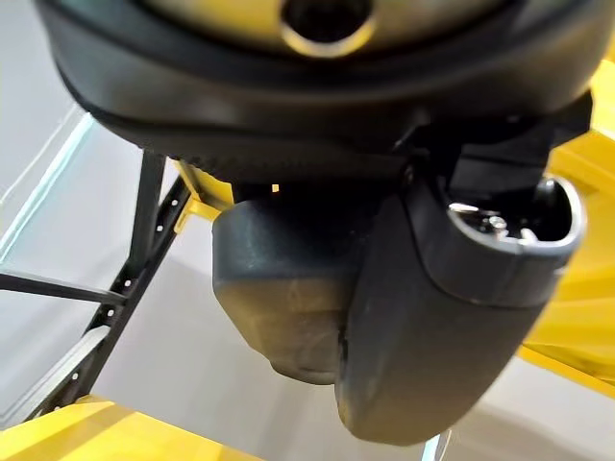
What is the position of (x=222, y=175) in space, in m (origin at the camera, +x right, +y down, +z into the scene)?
(-0.025, -0.017, 0.075)

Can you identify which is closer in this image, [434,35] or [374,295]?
[434,35]

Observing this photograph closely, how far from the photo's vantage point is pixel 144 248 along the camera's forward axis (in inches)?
21.58

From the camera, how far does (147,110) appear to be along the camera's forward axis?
5.5 centimetres

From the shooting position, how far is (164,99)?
53 mm

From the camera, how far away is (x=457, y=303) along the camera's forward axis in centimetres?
5.9

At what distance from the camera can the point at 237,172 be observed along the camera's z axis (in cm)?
7.3

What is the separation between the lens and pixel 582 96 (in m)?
0.055

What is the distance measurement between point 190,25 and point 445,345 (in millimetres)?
78

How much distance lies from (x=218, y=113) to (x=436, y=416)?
0.093 meters

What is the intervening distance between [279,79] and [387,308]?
5.4cm

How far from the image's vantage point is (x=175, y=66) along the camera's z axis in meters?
0.048

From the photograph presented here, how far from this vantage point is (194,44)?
4.7 centimetres

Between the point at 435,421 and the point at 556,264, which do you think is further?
the point at 435,421

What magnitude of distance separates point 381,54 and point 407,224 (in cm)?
3.3

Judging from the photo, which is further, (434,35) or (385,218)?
(385,218)

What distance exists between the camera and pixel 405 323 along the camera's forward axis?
6.6 centimetres

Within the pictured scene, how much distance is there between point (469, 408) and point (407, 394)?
0.059 ft

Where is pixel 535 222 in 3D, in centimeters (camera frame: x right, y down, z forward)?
(4.4, -0.4, 6.0)

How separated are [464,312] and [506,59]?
1.82 inches

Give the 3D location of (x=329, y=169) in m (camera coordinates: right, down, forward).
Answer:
(0.002, -0.017, 0.068)
